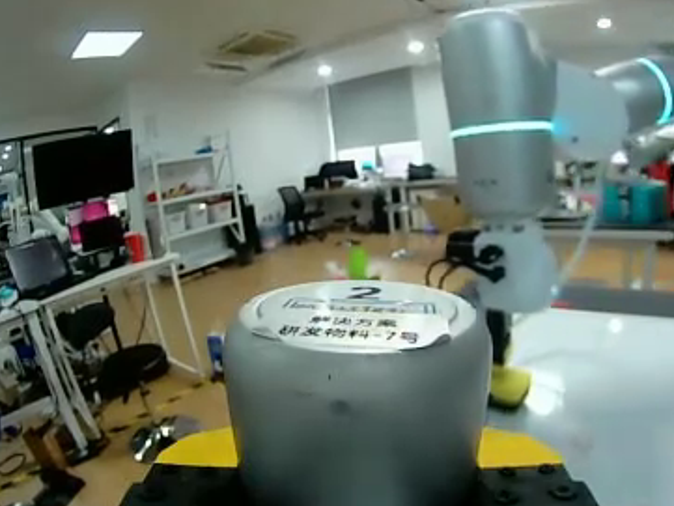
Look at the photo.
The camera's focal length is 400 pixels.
**Question:** how far is it the surface at [73, 286] to the probe located at [353, 396]
I need it in feet.
**Answer:** 6.4

**Question:** Estimate, in the real 3D scene, the distance from the surface at [421, 434] to the surface at [344, 28]. I need it in feet.
**Answer:** 14.8

**Question:** Which sits in front relative to the camera, the probe located at [353, 396] or the surface at [170, 365]?
**Answer:** probe located at [353, 396]

**Question:** please estimate depth for the surface at [252, 159]
I need it in feet.
**Answer:** 17.7

**Question:** how far behind the surface at [344, 28], depth-wise, is the surface at [430, 94], in feet?
**Answer:** 4.2

**Question:** Which would the camera see as farther away: the surface at [124, 58] or the surface at [73, 286]?
**Answer:** surface at [124, 58]

**Question:** Judging from the image, how far is the surface at [124, 58] from the surface at [430, 94], in feet?
**Answer:** 13.0

